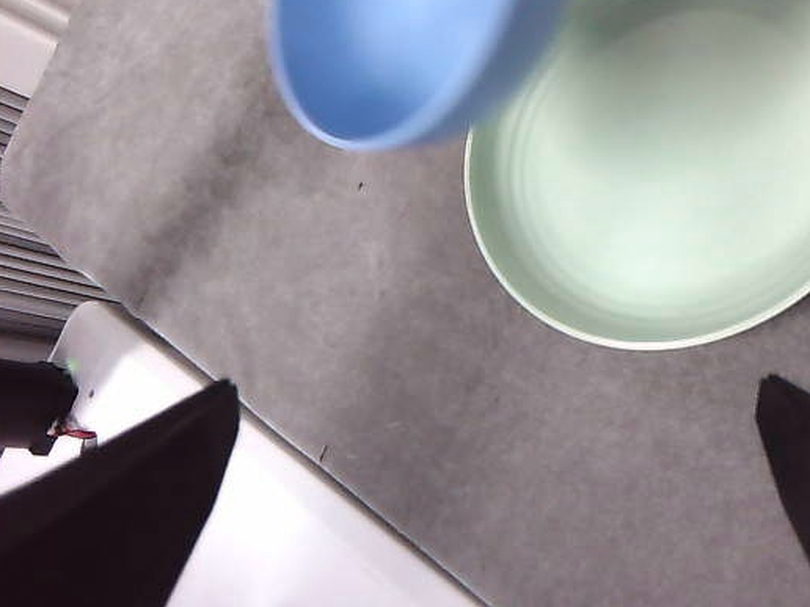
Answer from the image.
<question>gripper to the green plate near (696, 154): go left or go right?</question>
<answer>right</answer>
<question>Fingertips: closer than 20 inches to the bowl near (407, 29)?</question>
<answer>yes</answer>
